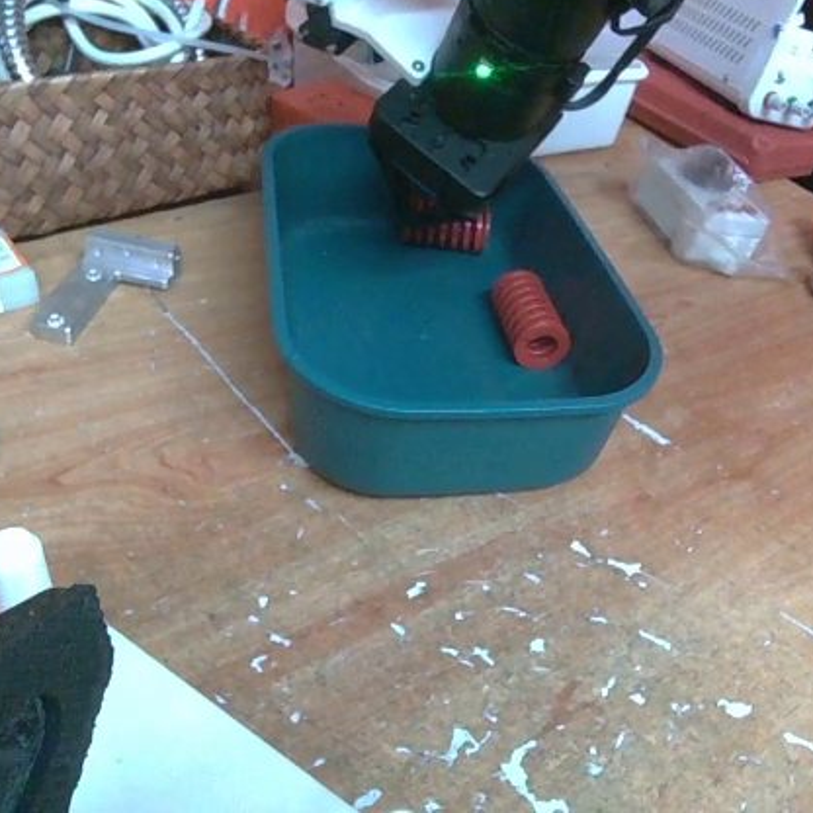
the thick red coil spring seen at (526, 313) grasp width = 28 millimetres
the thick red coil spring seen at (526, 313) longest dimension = 58 millimetres
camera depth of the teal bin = 284 millimetres
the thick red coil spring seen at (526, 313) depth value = 397 millimetres
